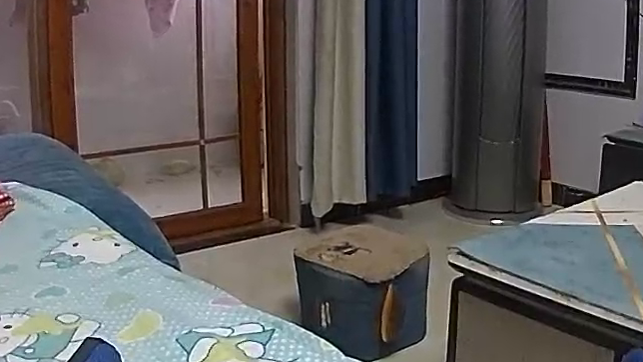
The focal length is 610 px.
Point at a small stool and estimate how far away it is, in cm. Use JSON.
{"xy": [362, 277], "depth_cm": 136.1}
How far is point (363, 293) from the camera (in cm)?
137.0
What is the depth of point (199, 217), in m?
2.235
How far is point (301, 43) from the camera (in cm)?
221.9
